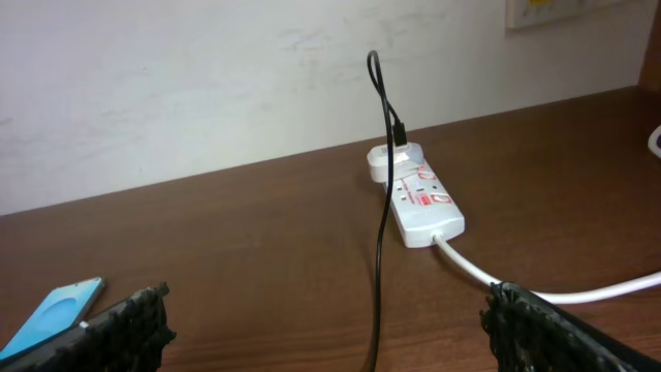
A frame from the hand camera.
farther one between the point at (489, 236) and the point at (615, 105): point at (615, 105)
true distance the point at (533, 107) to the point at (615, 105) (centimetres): 11
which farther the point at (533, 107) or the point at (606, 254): point at (533, 107)
